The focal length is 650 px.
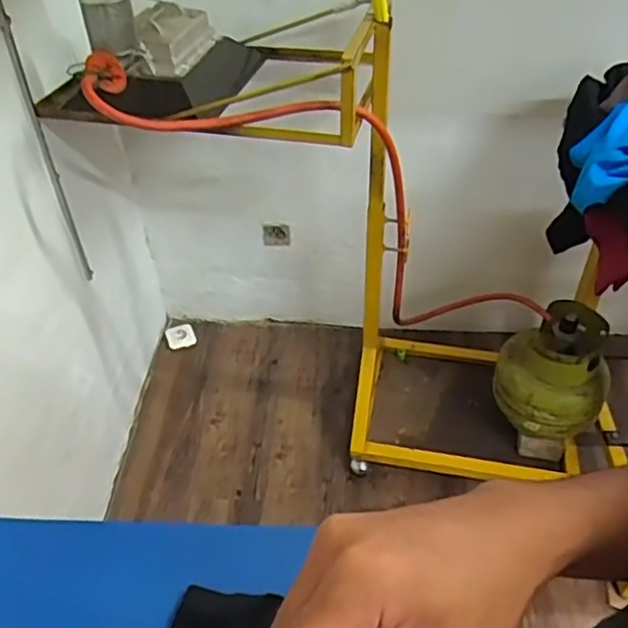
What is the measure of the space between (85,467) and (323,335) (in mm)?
814

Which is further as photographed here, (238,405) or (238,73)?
(238,405)

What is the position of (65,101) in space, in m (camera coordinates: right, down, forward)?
(-0.487, -0.418, 1.263)

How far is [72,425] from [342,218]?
848 millimetres

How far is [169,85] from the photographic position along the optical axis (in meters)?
1.168

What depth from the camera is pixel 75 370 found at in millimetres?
1487

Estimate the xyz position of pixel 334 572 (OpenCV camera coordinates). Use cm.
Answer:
(0.7, 9.2, 23.8)

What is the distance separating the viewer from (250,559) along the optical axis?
72.9cm

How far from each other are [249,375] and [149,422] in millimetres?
306

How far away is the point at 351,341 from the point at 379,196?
77.1 centimetres

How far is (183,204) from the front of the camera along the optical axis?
1.777 meters

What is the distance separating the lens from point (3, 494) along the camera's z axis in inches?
44.85

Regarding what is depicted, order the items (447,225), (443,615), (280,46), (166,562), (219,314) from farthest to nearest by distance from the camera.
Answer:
1. (219,314)
2. (447,225)
3. (280,46)
4. (166,562)
5. (443,615)

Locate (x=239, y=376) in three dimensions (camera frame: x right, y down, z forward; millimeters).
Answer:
(-225, 187, 1970)

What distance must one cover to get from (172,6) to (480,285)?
114.4 centimetres

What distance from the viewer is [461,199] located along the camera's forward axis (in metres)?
1.664

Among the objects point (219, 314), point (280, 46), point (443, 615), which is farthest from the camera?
point (219, 314)

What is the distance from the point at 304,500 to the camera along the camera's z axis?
163.7 centimetres

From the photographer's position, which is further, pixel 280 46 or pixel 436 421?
pixel 436 421

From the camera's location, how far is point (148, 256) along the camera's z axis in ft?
6.258

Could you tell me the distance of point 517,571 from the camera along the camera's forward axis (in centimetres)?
25.5

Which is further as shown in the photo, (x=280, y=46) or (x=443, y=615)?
(x=280, y=46)

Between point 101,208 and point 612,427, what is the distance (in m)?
1.314
